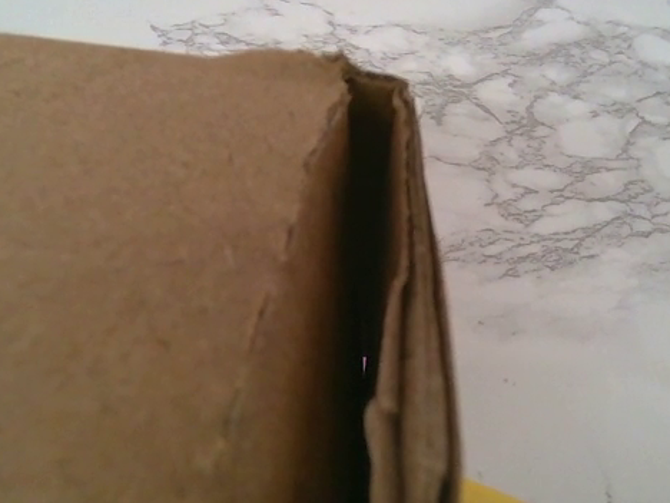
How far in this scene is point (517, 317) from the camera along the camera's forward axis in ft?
0.678

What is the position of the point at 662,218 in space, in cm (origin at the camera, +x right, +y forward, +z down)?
(13.3, 22.6, -1.3)

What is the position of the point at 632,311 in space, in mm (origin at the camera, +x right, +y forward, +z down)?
(110, 206, 22)

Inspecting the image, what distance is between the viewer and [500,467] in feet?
0.592

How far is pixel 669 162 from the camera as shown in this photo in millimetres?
240

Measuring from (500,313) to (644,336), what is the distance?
5.2cm

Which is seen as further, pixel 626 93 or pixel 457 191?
pixel 626 93

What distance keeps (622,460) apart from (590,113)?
15.3 centimetres

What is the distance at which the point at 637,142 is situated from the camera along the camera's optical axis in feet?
0.806

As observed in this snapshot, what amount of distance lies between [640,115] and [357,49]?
0.137 metres

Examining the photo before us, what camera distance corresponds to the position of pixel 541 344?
201 mm

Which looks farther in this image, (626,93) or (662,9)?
(662,9)

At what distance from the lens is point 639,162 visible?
240 mm

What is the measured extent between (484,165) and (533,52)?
0.255 ft

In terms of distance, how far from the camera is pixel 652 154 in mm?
242

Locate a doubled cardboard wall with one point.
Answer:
[395,343]

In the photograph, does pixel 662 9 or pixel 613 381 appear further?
pixel 662 9

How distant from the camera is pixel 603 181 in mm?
236
